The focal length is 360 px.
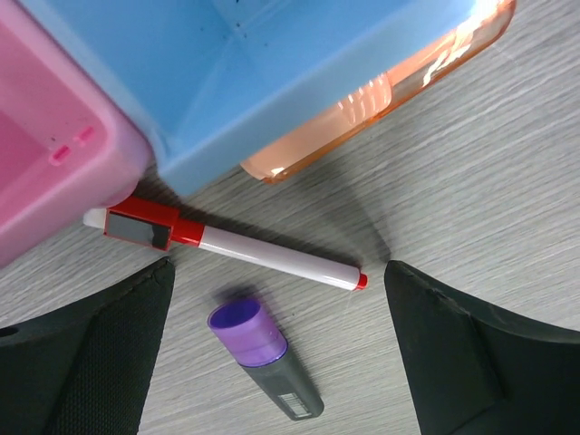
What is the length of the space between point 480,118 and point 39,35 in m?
0.121

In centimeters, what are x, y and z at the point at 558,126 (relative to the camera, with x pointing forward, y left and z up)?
(11.9, -9.0, 3.1)

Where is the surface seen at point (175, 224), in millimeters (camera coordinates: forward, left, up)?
(129, 42, -2)

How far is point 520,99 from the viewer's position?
113mm

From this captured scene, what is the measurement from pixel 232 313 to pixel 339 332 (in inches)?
2.33

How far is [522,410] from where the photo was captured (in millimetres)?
68

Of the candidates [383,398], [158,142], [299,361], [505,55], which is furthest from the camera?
[383,398]

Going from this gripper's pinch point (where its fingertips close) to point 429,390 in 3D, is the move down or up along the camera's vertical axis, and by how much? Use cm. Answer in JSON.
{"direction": "down", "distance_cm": 3.3}

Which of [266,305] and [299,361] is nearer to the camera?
[266,305]

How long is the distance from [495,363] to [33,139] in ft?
0.459

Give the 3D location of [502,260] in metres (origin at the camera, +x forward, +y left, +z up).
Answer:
(0.155, -0.093, -0.018)

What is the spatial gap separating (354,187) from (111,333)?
91 millimetres

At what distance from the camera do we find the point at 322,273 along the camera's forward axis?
0.146 meters

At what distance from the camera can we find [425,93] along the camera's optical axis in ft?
0.366

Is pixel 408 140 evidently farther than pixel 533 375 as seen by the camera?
Yes

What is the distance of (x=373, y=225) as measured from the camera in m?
0.142

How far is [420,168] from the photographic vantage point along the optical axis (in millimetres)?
127

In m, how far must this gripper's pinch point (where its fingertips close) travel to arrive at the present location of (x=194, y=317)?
0.058

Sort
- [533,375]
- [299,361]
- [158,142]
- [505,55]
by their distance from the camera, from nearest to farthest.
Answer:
[158,142] → [533,375] → [505,55] → [299,361]

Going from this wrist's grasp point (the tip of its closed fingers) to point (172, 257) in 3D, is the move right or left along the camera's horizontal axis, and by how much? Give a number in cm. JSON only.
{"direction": "left", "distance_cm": 4.6}

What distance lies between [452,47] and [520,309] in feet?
0.464

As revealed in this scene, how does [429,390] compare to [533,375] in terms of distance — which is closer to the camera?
[533,375]

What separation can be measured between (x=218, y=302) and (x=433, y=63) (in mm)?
130

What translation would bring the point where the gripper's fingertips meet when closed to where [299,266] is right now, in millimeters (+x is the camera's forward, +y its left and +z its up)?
(-6, -7, -1)

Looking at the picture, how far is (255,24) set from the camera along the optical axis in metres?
0.092

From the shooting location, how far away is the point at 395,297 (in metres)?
0.136

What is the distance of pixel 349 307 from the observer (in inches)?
6.75
